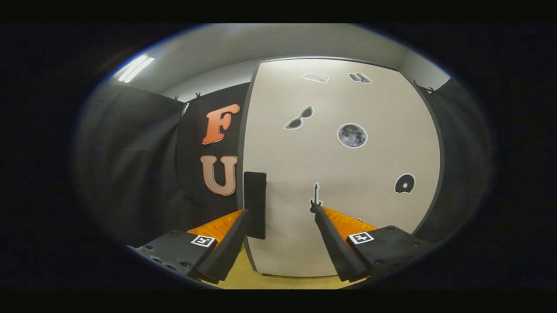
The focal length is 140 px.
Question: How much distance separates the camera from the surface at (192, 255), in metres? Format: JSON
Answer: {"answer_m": 0.049}

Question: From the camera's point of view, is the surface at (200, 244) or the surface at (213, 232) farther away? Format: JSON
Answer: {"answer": "surface at (213, 232)"}

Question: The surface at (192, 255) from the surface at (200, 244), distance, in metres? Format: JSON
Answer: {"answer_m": 0.012}

